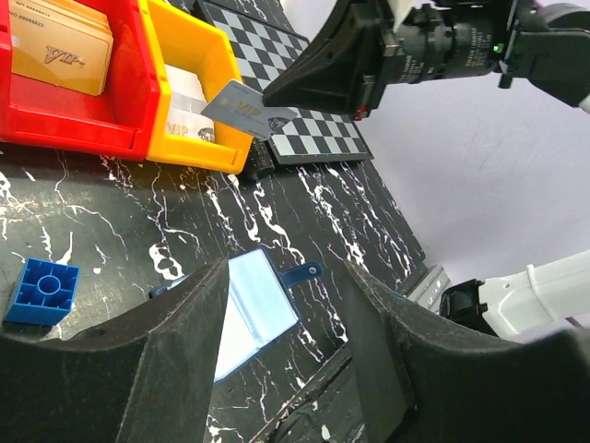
| the card holder at (253, 299) side relative to gripper (left/right) | left |
| the grey VIP credit card at (241, 110) side relative to gripper (left/right) | left |
| the blue toy block at (41, 291) side relative to gripper (left/right) | left |
| jaw tips to the blue toy block at (41, 291) forward along the gripper's pointing direction (cm) | 4 |
